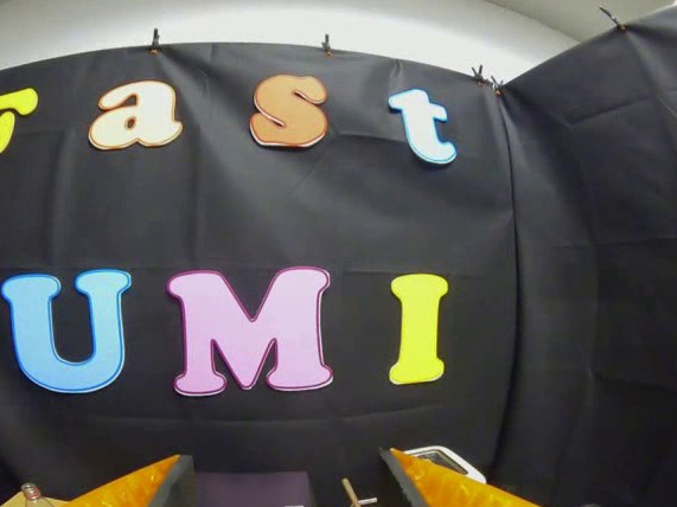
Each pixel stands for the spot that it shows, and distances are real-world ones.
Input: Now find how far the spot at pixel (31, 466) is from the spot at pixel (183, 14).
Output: Just about 176.0 cm.
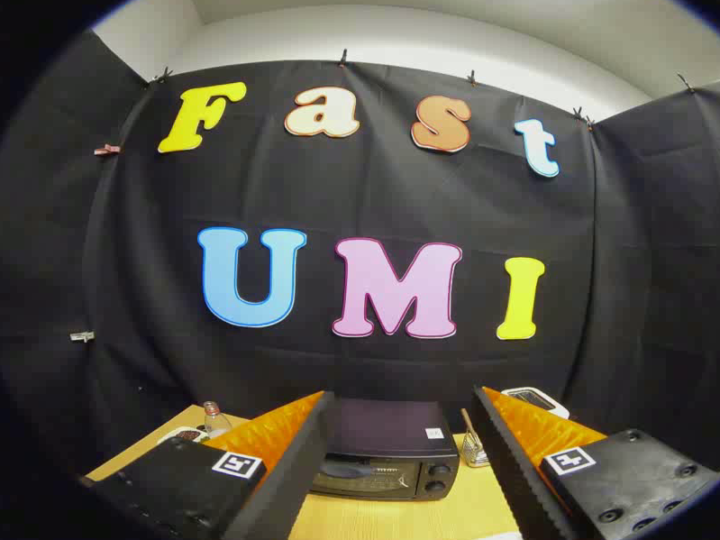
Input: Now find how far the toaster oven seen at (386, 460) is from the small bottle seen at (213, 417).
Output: Just about 33.1 cm.
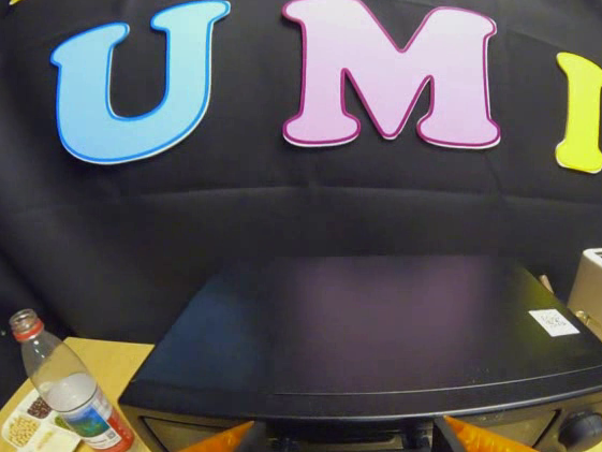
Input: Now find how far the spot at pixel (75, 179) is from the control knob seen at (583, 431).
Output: Just about 80.4 cm.
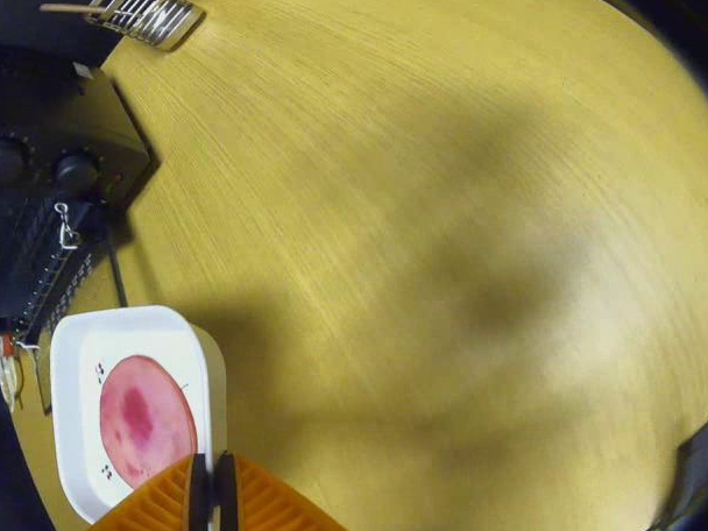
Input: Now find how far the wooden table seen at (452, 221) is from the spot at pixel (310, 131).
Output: Just about 11.0 cm.
